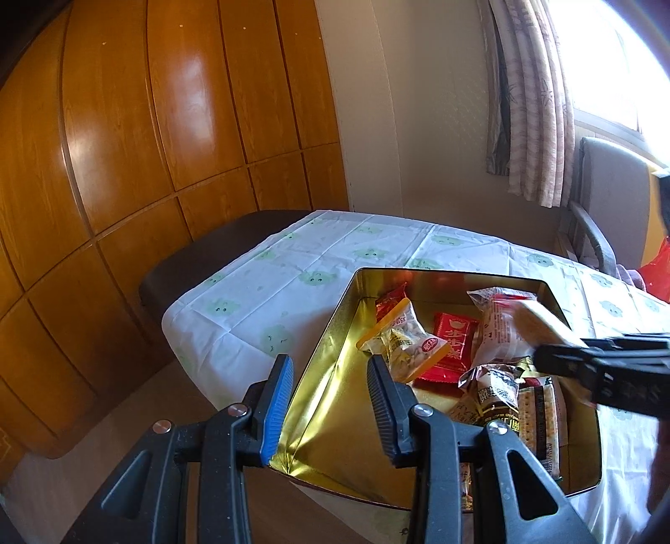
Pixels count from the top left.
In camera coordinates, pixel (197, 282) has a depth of 51.8cm.
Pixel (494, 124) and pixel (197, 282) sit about 139.4cm from each other.
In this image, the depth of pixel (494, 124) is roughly 85.3cm.
